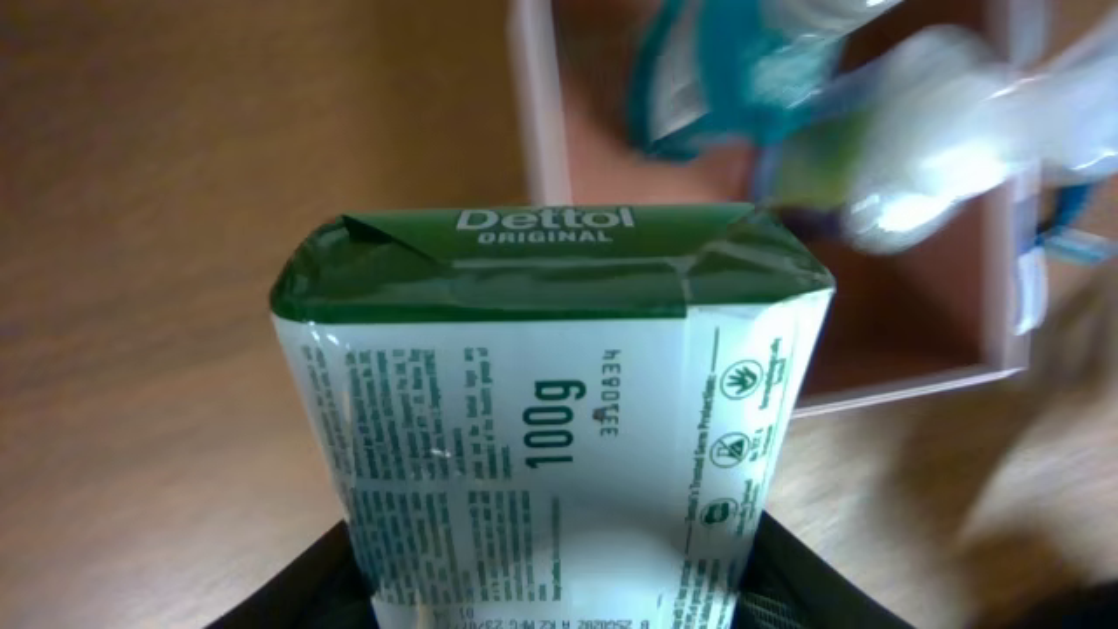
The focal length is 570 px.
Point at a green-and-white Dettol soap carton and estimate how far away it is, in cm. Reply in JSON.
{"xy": [549, 355], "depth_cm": 5.6}
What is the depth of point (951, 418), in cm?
34.4
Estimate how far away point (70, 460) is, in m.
0.294
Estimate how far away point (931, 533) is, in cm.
35.7
